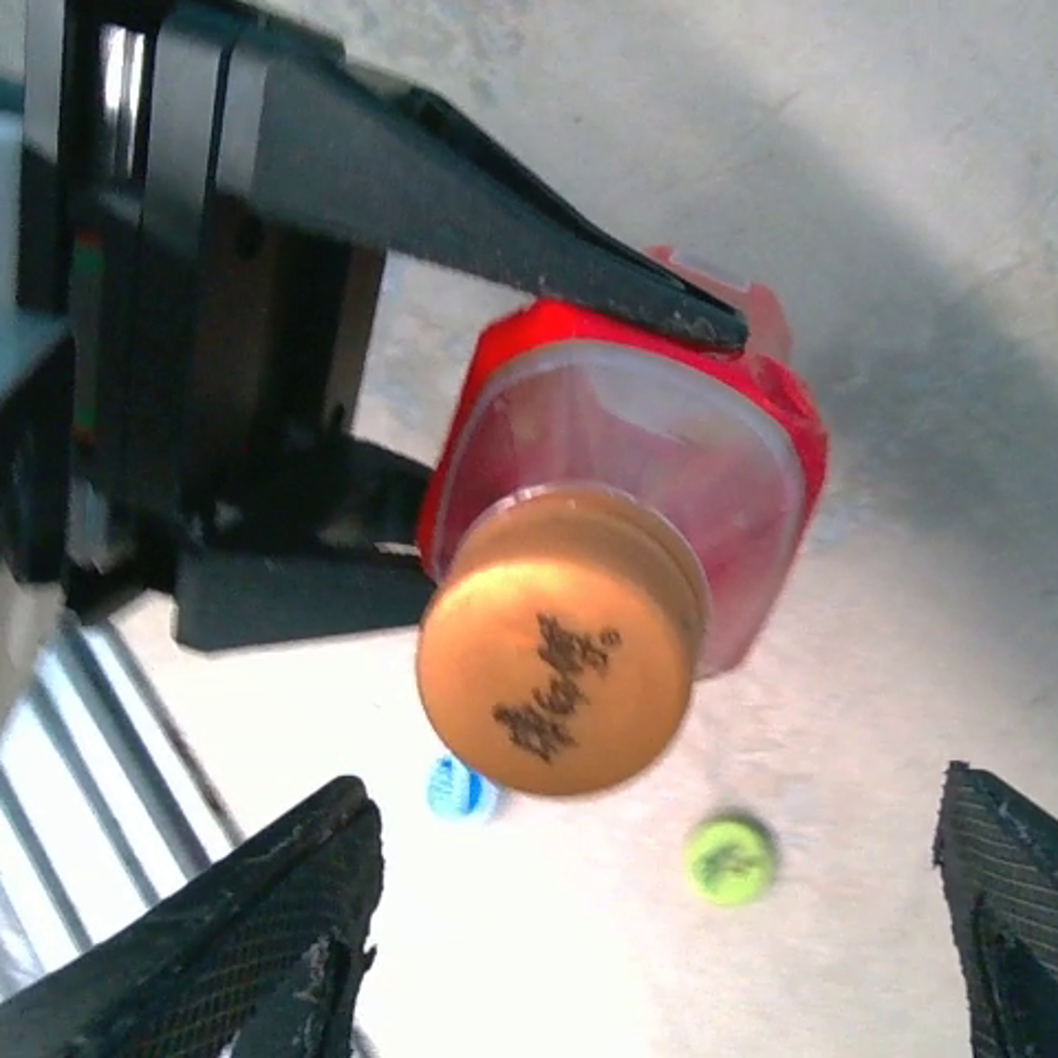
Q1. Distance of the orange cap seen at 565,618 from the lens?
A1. 0.085 m

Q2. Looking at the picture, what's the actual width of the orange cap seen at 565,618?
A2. 0.027 m

